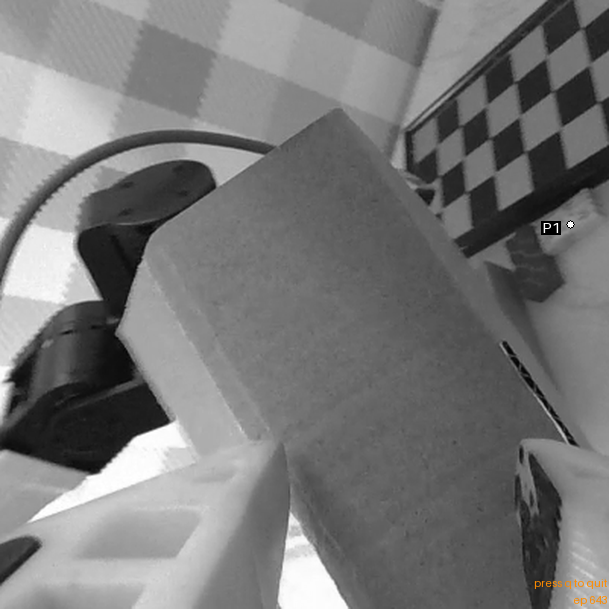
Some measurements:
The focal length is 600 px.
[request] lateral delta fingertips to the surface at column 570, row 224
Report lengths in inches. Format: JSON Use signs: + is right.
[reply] {"right_in": 5.8}
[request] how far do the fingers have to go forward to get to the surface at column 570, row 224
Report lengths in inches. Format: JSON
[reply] {"answer_in": 15.3}
